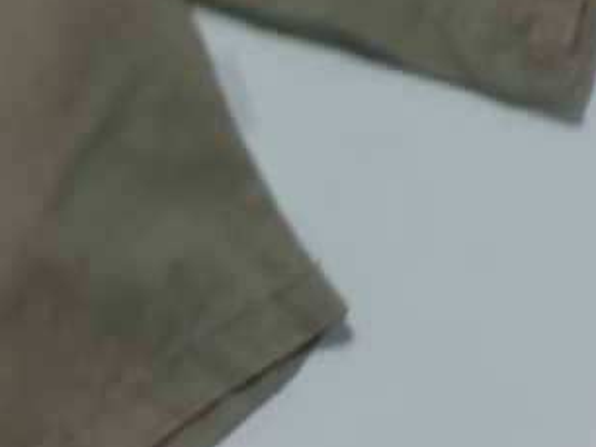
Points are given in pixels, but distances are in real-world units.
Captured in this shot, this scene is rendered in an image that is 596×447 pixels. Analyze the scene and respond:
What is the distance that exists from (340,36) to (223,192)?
0.276 feet

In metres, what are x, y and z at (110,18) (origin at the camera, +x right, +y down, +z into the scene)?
(-0.069, -0.075, 0.432)

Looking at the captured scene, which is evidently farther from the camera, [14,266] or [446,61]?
[446,61]

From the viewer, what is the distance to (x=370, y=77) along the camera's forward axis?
1.524ft

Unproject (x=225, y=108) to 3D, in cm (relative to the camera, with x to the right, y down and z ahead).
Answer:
(-2.7, -4.3, 43.9)

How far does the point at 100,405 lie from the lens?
0.397 meters

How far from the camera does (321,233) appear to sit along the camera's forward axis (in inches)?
17.31

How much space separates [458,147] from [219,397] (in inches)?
5.45

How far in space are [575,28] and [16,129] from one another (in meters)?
0.236

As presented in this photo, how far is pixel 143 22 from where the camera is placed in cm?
43.6

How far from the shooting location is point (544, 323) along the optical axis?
1.491 feet

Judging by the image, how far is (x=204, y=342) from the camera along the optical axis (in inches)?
16.26

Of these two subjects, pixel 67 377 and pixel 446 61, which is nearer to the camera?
pixel 67 377

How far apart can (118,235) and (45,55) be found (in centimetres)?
7.1

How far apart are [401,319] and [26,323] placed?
0.442 ft

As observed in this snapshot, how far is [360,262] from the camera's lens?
440 mm

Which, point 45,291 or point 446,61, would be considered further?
point 446,61

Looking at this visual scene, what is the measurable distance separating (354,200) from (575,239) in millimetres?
91

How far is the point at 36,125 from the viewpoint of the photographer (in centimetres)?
41.6

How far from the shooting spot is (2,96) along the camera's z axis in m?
0.416

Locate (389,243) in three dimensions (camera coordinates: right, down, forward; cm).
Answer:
(3.4, 0.7, 44.6)
